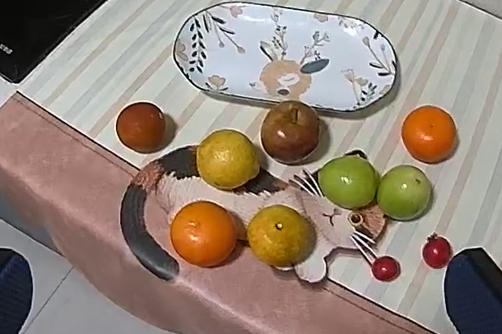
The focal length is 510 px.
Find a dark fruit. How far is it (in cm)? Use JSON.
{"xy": [141, 127], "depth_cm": 54.0}
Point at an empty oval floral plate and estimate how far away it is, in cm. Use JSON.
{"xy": [285, 57], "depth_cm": 64.2}
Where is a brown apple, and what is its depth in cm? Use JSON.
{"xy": [291, 132], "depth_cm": 52.2}
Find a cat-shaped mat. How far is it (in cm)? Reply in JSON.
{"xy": [322, 222], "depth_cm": 51.6}
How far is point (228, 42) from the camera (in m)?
0.662
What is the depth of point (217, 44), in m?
0.658
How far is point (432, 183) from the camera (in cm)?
53.7
